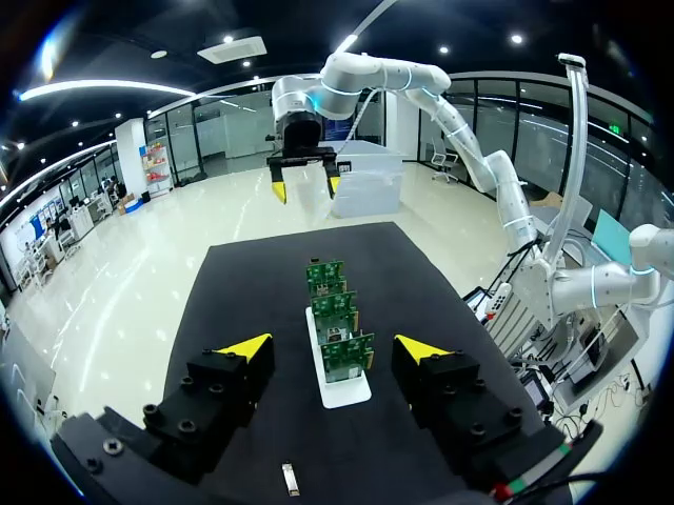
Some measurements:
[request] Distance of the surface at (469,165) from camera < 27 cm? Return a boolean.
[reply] False
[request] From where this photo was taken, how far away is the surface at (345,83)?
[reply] The camera is 36.3 cm from the surface at (345,83).
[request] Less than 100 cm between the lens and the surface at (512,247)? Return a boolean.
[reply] True
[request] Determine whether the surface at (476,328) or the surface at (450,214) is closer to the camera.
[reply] The nearer one is the surface at (476,328).
